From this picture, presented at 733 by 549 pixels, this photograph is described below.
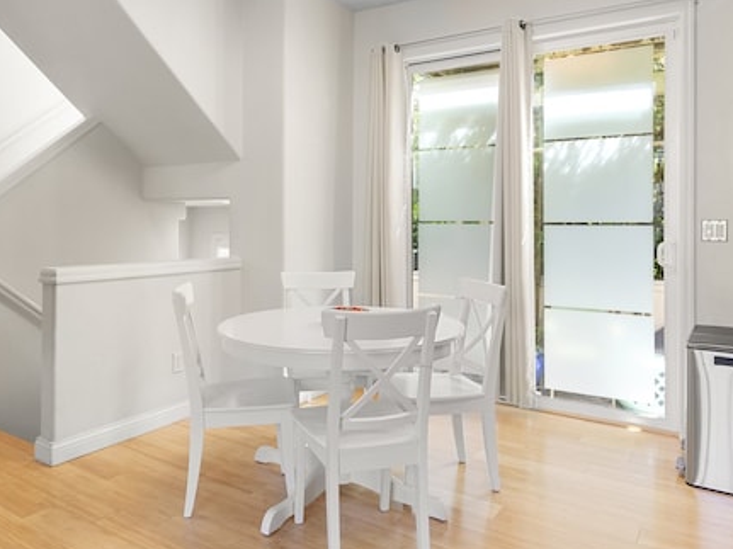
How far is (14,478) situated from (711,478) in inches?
121

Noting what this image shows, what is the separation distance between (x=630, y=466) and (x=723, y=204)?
55.5 inches

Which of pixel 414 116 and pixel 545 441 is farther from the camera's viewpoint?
pixel 414 116

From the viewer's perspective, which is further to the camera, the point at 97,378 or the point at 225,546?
the point at 97,378

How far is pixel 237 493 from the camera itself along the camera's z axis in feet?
8.65

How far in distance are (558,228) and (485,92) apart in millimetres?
998

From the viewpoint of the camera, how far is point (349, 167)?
433 centimetres

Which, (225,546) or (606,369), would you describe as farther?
(606,369)

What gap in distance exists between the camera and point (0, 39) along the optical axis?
442 cm

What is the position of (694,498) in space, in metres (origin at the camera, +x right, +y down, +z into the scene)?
(1.37, 0.93, 2.68)

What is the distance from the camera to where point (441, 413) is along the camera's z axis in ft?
8.25

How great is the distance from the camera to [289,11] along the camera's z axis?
3672 millimetres

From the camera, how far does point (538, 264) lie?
3815 mm

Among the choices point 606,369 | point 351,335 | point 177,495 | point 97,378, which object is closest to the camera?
point 351,335

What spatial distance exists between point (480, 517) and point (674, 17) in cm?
275

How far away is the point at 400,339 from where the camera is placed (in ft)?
6.96

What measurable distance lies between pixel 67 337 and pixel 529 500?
2.25 meters

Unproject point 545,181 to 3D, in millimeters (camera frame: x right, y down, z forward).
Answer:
(1086, -576, 3747)

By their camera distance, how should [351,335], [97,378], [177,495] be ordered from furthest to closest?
[97,378]
[177,495]
[351,335]

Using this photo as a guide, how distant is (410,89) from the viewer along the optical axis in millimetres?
4166

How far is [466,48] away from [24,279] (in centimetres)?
319

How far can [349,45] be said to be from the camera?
14.0ft

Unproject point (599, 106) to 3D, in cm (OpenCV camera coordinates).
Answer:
(135, -98, 356)
